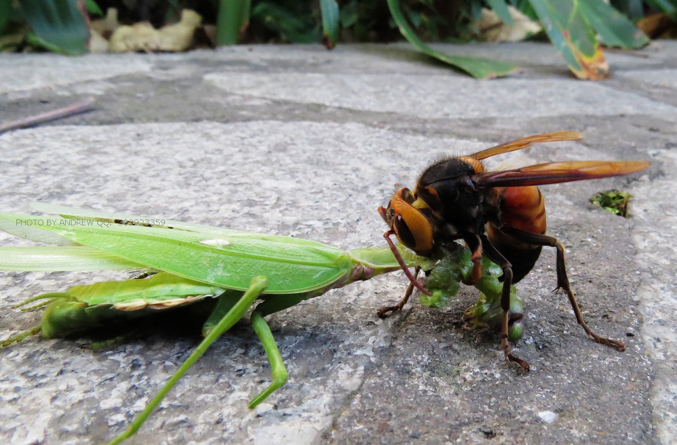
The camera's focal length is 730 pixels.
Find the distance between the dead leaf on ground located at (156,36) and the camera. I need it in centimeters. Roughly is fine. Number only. 47
